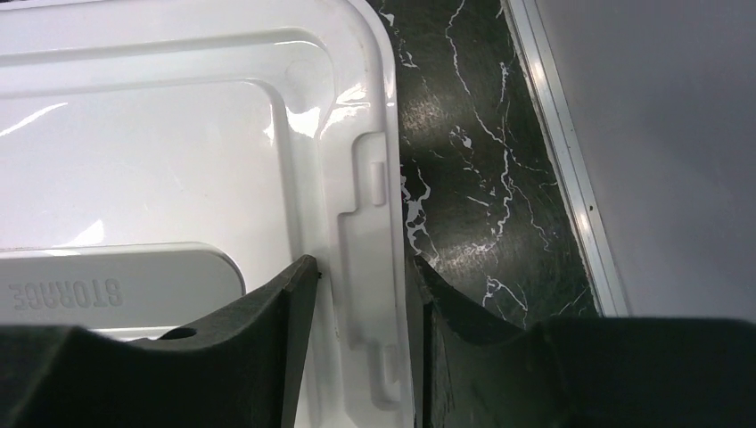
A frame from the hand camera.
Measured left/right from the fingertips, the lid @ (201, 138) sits 5.8 centimeters to the left.
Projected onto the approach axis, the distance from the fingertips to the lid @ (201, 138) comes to 3.3 centimeters.
